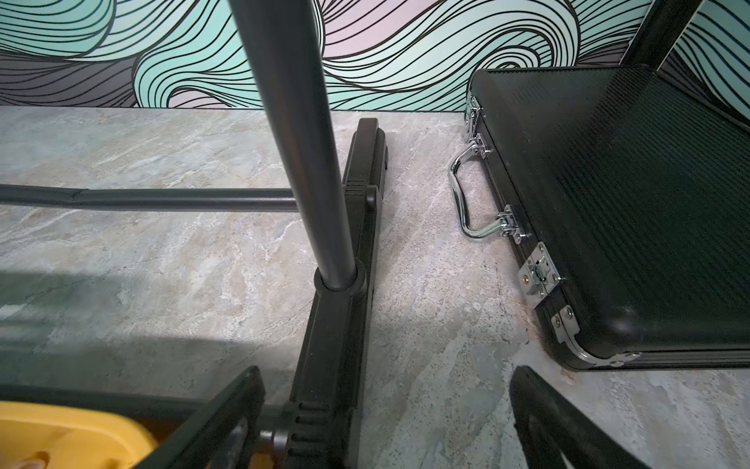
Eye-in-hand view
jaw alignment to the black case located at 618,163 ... right: 7 inches, up: 2 inches
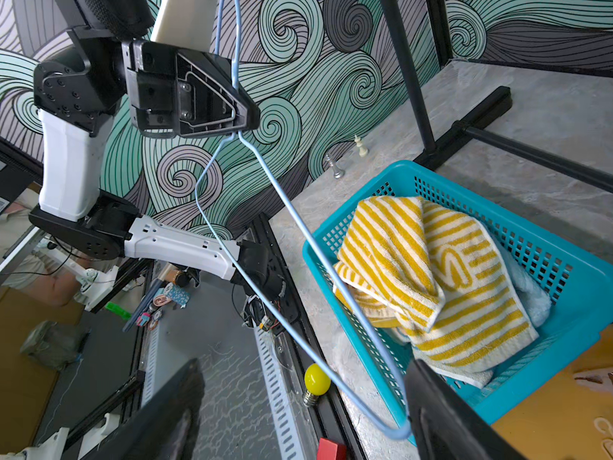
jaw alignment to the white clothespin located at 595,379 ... right: 13 inches, down: 7 inches
